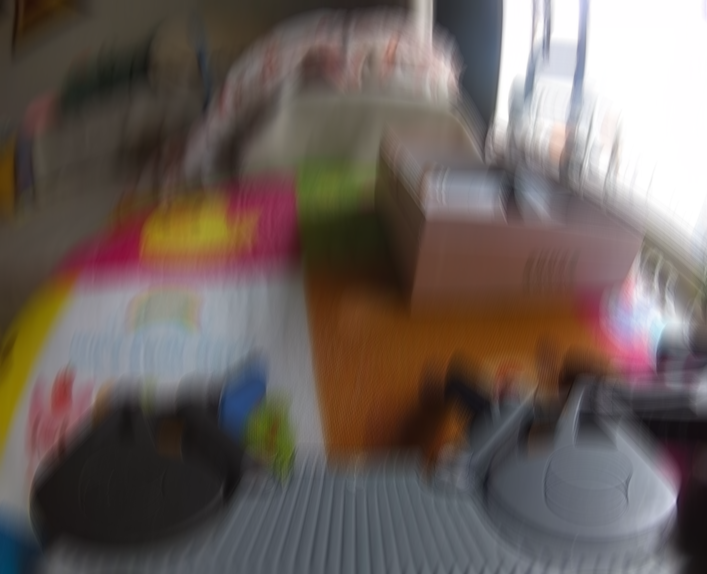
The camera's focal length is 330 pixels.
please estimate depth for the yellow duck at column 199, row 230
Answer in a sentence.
The camera is separated from the yellow duck at column 199, row 230 by 288 mm.

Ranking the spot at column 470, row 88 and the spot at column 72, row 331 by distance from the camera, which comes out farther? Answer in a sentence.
Ranking the spot at column 470, row 88 and the spot at column 72, row 331 by depth, the farther comes out as the spot at column 470, row 88.

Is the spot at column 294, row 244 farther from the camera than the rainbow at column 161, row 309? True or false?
true

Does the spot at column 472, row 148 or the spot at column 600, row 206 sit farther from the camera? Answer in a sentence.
Between the spot at column 472, row 148 and the spot at column 600, row 206, the one lying at greater depth is the spot at column 472, row 148.

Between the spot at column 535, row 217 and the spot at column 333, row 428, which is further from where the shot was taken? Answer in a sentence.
Of the spot at column 333, row 428 and the spot at column 535, row 217, the camera is farther from the spot at column 535, row 217.

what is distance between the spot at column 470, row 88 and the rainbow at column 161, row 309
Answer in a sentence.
Between the spot at column 470, row 88 and the rainbow at column 161, row 309, the distance is 1030 mm.

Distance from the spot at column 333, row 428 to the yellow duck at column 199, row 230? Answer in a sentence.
The distance of the yellow duck at column 199, row 230 from the spot at column 333, row 428 is about 237 mm.

